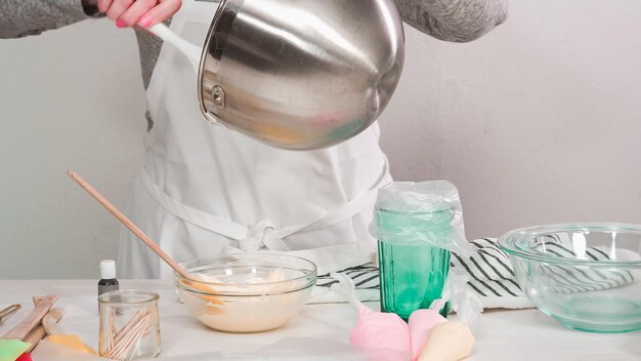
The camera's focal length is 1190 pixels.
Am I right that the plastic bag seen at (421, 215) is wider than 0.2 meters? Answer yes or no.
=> no
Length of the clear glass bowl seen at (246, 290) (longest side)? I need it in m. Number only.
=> 0.17
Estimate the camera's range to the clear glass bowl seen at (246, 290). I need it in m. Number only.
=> 1.48
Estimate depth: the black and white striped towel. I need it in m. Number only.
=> 1.64
